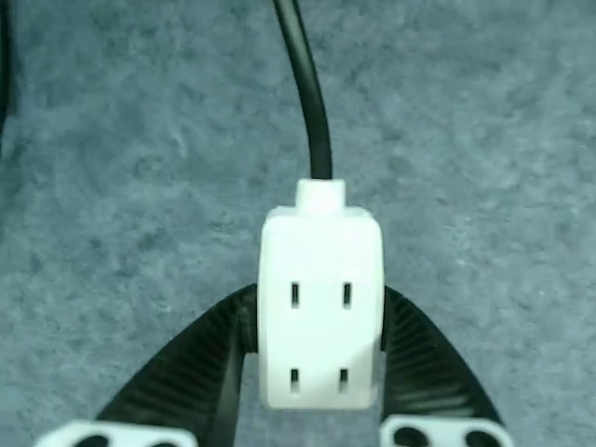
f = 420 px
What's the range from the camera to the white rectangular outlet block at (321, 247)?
roughly 4.1 inches
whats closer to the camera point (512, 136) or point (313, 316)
point (313, 316)
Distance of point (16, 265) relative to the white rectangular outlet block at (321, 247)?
roughly 5.2 inches
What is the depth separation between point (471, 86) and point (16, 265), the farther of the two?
roughly 1.0 inches
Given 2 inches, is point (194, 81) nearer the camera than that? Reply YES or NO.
NO
